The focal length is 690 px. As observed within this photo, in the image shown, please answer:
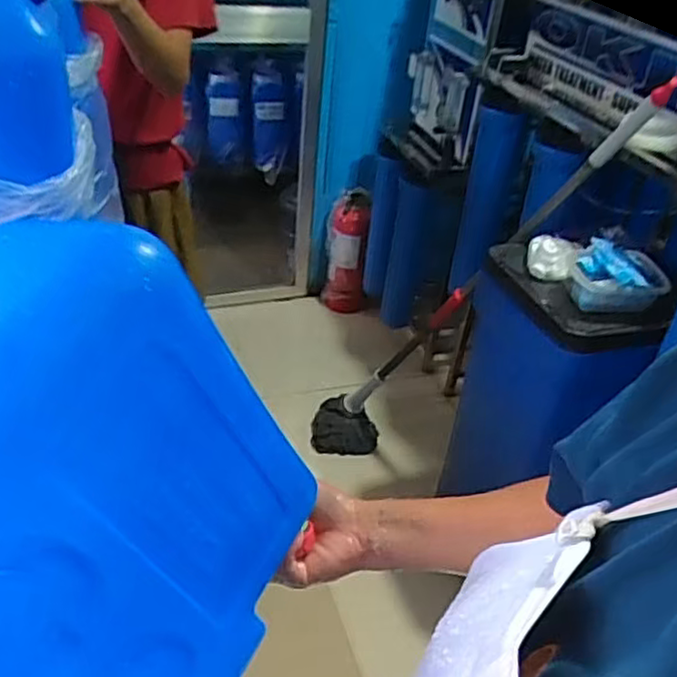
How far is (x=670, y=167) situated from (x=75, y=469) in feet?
4.15

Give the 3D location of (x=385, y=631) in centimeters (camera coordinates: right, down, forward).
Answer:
(9.9, 61.7, 143.6)

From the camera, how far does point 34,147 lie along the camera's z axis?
72.0 cm

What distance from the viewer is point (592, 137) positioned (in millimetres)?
1425

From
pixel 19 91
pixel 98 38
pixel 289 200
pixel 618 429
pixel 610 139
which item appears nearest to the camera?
pixel 618 429

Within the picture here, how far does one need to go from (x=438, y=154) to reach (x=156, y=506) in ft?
5.98

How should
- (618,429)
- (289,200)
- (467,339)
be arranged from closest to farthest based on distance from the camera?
(618,429) → (467,339) → (289,200)

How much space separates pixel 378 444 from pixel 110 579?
1.66 meters

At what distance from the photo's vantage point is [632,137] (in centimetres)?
122.8

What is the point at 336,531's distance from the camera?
22.70 inches

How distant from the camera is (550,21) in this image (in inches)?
62.92

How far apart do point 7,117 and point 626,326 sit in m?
1.00

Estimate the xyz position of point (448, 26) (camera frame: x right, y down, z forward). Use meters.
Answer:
(0.324, -0.920, 2.038)

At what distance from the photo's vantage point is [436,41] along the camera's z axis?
210.7 centimetres

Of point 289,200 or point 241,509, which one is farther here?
point 289,200

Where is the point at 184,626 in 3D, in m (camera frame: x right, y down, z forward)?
(-0.097, 0.181, 0.431)

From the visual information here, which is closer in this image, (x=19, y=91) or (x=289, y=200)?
(x=19, y=91)

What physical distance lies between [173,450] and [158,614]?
99 mm

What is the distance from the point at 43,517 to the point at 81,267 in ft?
0.44

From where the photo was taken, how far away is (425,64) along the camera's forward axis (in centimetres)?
215.4

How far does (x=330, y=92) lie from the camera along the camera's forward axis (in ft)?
7.83

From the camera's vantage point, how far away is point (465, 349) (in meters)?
2.26
